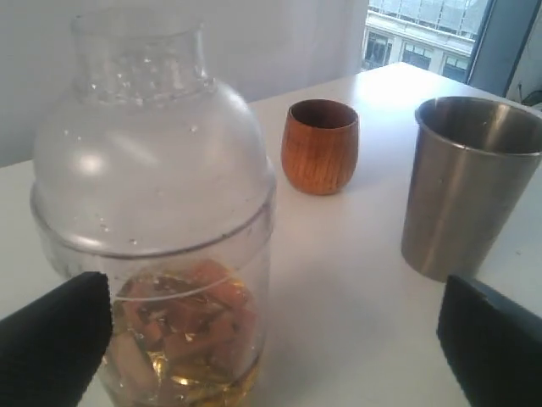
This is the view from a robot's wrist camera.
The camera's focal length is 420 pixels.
Taking depth into account, the spot at <362, 120> and the spot at <406, 379> are 15 inches apart.
The nearer to the camera, of the spot at <400, 170> and the spot at <362, 120>, is the spot at <400, 170>.
The depth of the spot at <343, 186> is 16 inches.
By my estimate, the spot at <359, 47> is 30 inches from the camera.
When the spot at <307, 309> and the spot at <111, 323> are compared by distance to the camera, the closer is the spot at <111, 323>.
Measured from the camera, the spot at <406, 379> is 10 inches away.
